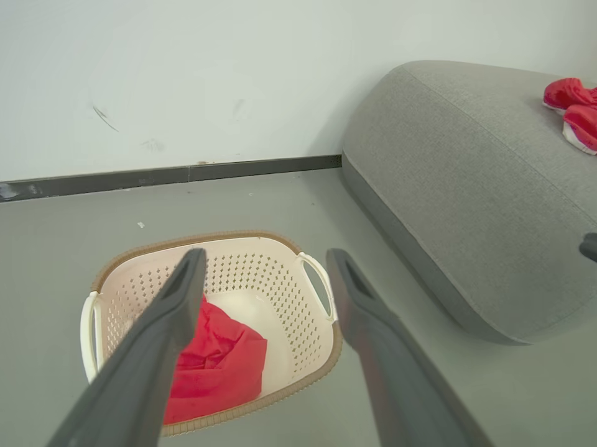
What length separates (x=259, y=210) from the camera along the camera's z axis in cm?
68.9

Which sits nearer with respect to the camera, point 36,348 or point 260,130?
point 36,348

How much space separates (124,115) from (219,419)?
1.633 ft

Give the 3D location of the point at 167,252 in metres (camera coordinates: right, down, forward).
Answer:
(-0.175, 0.040, 0.401)

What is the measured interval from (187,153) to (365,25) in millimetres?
436

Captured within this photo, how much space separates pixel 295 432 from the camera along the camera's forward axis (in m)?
0.429

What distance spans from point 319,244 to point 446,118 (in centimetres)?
33.5

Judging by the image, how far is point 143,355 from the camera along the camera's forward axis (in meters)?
0.064

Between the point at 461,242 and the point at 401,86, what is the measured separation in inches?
12.16

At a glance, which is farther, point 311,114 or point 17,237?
point 311,114

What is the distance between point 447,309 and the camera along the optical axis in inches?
24.46

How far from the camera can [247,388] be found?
1.289ft

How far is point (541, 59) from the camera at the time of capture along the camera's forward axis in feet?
2.927

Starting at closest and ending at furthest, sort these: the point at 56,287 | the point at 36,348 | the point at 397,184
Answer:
the point at 36,348, the point at 56,287, the point at 397,184

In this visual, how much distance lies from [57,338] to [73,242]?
17.5 centimetres

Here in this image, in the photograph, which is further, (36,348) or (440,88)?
(440,88)

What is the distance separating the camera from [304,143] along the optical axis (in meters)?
0.767

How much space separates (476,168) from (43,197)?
77.6cm

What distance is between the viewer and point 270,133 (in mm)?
695

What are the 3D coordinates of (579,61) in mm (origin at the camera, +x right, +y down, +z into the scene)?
(905, -523, 986)

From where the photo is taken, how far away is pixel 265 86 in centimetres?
59.2

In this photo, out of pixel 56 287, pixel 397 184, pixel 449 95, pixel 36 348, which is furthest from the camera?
pixel 397 184

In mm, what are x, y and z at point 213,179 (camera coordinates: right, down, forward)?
(-200, -104, 714)
